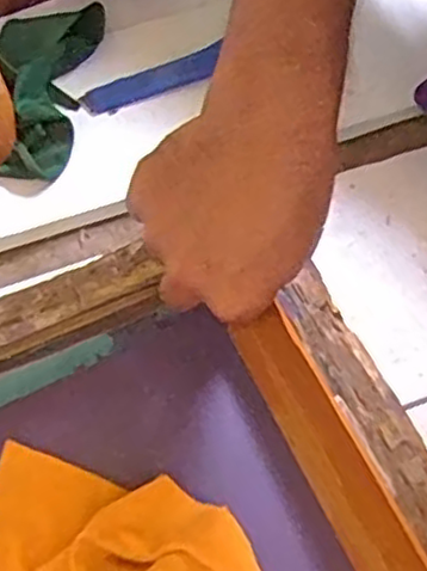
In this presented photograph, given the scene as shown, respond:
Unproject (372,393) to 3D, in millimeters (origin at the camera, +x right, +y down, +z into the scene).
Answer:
(81, 54, 417)

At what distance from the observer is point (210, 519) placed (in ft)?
1.28

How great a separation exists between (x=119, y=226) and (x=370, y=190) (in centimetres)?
16.7

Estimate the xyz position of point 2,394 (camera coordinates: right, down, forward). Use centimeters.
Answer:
(-11.6, 5.9, 43.9)

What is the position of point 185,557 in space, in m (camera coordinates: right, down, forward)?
(-0.013, 0.122, 0.375)

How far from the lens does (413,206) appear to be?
0.52m

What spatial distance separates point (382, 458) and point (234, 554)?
85 millimetres

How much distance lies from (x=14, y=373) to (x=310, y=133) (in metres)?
0.21

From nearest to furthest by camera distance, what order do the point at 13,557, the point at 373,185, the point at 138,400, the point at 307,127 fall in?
1. the point at 307,127
2. the point at 13,557
3. the point at 138,400
4. the point at 373,185

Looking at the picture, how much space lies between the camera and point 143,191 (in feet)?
1.22

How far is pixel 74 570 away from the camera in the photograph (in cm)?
38.2

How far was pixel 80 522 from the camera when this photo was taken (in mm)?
409

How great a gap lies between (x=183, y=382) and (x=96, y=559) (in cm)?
10.2

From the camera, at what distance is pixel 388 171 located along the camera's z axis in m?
0.53

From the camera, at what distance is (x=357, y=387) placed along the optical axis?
41.8cm

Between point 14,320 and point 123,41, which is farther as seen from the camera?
point 123,41

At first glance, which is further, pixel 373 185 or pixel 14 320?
pixel 373 185

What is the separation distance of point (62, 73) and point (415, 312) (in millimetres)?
292

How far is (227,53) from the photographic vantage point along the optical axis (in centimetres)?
35.1

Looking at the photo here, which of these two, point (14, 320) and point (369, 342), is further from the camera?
point (369, 342)

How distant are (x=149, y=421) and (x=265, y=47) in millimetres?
208

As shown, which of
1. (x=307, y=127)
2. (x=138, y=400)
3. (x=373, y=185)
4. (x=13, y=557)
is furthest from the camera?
(x=373, y=185)

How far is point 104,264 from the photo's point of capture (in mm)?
441
